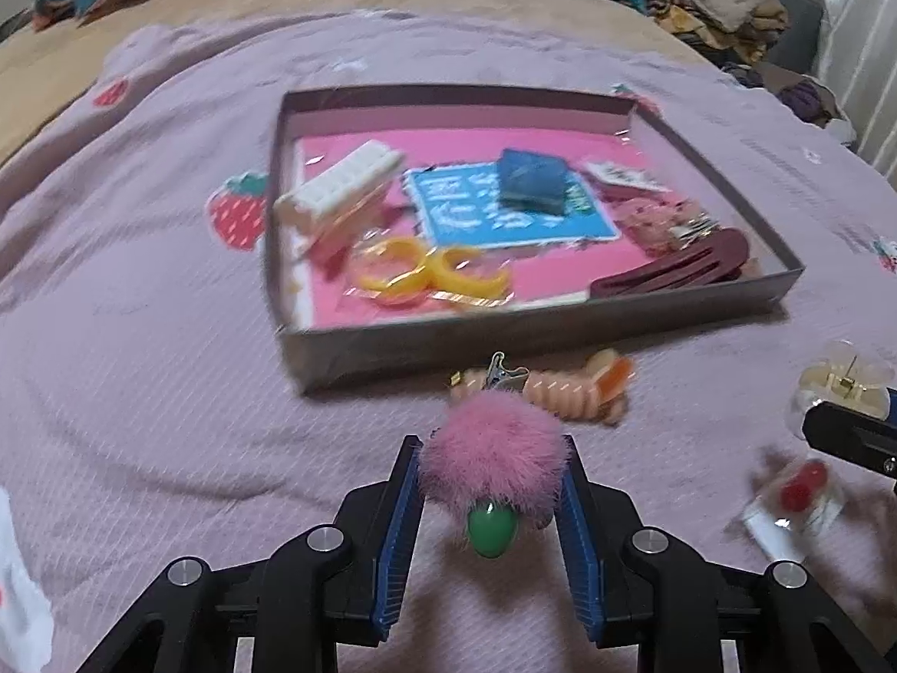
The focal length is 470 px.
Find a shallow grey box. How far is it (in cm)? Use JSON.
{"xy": [540, 341], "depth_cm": 20.6}
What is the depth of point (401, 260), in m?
0.224
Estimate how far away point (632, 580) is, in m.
0.070
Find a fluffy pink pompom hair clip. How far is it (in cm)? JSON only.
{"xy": [492, 463], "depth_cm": 9.8}
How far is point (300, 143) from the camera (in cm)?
30.1
